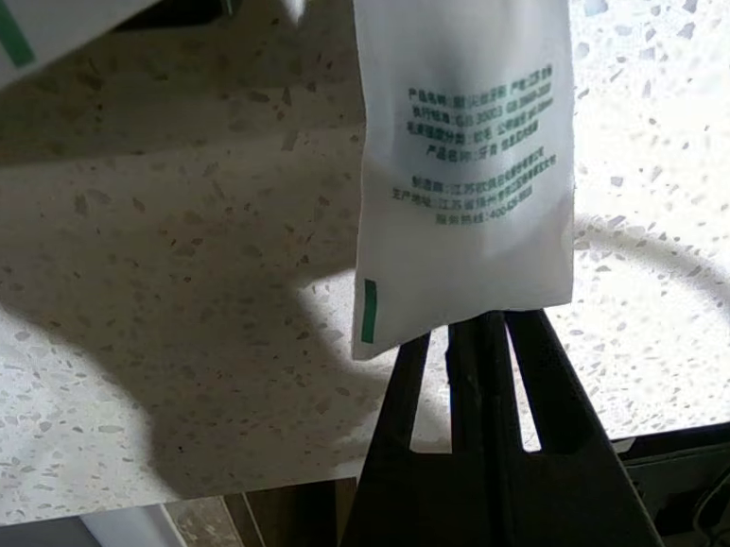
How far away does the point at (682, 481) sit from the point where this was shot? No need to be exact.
It's about 15 inches away.
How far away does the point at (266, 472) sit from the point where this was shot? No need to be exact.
It's about 9 inches away.
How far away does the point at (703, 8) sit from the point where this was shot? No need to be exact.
It's about 5 inches away.
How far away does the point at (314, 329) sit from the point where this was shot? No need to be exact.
It's about 7 inches away.
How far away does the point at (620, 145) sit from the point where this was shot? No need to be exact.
It's about 6 inches away.
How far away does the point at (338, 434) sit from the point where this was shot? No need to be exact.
It's about 8 inches away.
